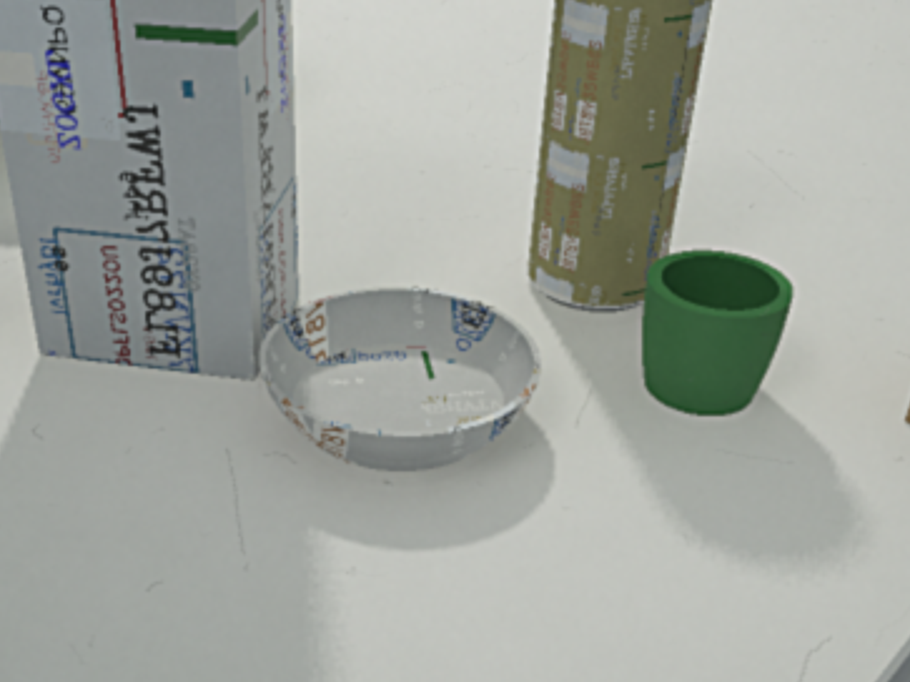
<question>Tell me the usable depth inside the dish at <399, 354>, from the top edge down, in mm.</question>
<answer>about 17 mm</answer>
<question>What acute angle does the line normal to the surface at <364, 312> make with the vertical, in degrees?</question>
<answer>about 67 degrees</answer>
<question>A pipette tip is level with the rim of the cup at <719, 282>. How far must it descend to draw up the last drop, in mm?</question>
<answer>about 38 mm</answer>
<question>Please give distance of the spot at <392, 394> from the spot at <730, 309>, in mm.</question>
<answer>about 122 mm</answer>
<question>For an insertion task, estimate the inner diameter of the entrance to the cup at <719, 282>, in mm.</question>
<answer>about 38 mm</answer>
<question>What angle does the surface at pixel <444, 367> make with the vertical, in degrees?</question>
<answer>about 90 degrees</answer>
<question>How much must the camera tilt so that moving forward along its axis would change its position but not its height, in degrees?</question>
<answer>about 31 degrees</answer>
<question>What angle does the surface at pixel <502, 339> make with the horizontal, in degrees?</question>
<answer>about 67 degrees</answer>
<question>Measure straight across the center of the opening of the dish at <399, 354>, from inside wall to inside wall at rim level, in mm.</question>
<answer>about 87 mm</answer>
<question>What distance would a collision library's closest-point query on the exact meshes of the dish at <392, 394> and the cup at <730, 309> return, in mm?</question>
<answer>about 38 mm</answer>
